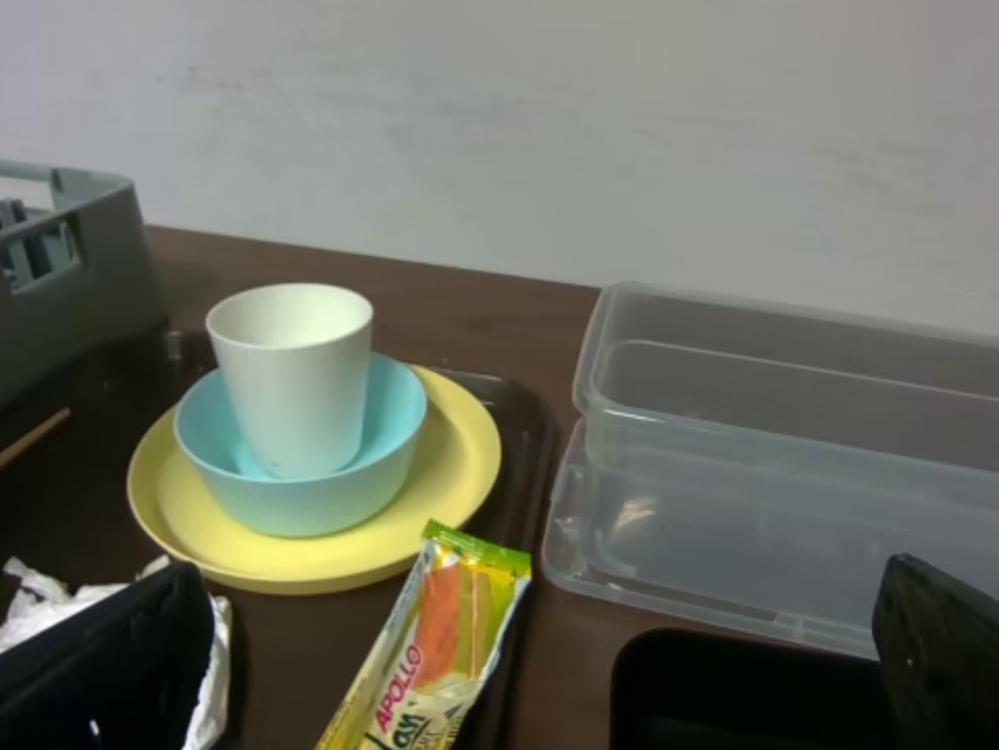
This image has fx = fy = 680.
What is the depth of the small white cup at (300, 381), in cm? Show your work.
Real size ≈ 6.3 cm
Edges: (225, 381), (367, 381)
Size in the image = 367 - 225 = 142 px
Distance from the camera = focal length * real size / size in the image = 680 * 6.3 / 142 = 30.2 cm
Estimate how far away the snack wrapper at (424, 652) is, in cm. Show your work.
Real size ≈ 4.3 cm
Edges: (382, 631), (484, 682)
Size in the image = sqrt((484 - 382)^2 + (682 - 631)^2) = 114 px
Distance from the camera = focal length * real size / size in the image = 680 * 4.3 / 114 = 25.6 cm
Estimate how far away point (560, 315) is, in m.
0.555
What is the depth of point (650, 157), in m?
0.547
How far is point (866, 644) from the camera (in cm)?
28.5
